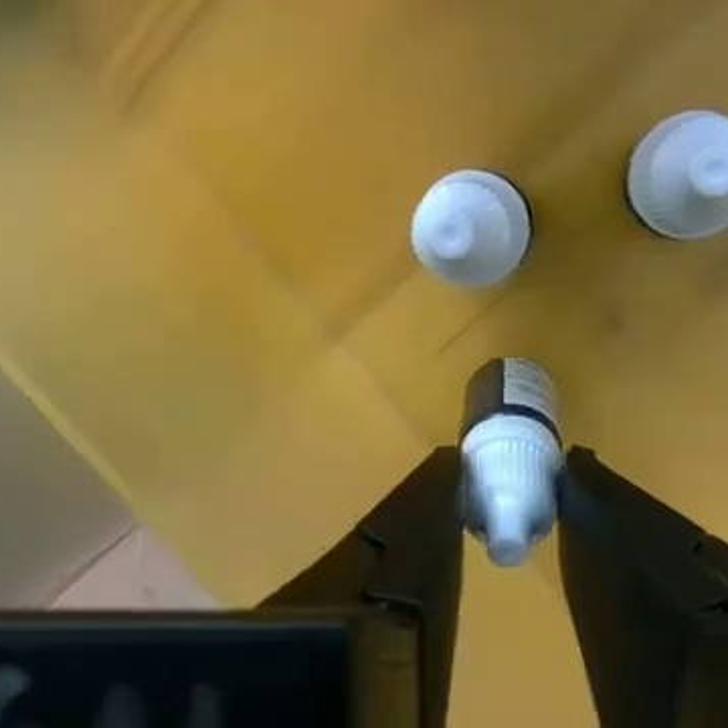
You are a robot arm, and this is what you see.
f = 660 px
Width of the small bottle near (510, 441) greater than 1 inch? No.
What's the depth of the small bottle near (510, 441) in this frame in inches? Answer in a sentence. The depth is 4.0 inches.
